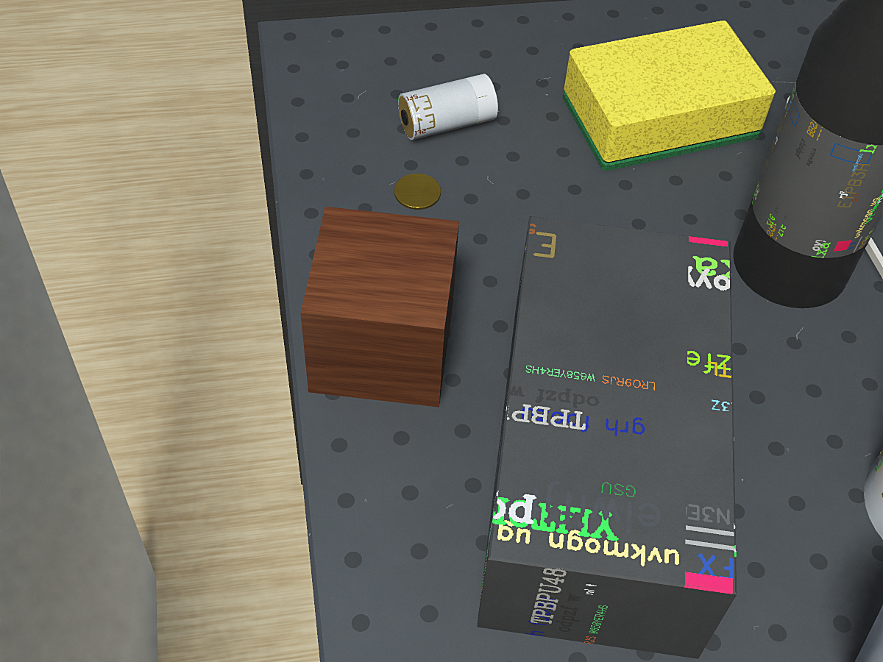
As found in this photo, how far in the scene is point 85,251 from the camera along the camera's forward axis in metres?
1.588

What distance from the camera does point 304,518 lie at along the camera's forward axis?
4.470 feet

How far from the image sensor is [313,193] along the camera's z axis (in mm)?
621

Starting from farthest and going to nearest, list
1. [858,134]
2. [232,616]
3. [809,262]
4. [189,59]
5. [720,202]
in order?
[189,59]
[232,616]
[720,202]
[809,262]
[858,134]

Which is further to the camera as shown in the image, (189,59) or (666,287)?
(189,59)

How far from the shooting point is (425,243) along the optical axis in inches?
20.55

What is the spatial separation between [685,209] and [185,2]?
1477 mm

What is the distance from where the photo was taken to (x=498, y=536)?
43.3cm

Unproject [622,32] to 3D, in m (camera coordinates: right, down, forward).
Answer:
(0.111, -0.183, 0.709)

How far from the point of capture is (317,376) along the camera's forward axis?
0.535 meters

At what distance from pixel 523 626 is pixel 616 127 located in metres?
0.273

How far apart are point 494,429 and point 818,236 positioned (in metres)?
0.177

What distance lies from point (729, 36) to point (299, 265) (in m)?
0.278

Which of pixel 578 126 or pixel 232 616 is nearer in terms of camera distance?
pixel 578 126

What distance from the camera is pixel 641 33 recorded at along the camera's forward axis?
0.710 meters

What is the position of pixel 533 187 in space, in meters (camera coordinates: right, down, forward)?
(0.050, -0.078, 0.630)

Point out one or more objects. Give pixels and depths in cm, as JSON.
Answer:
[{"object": "coin", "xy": [417, 191], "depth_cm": 62.2}, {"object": "sponge", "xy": [666, 94], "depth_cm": 62.4}]

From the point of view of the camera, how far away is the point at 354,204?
617 millimetres
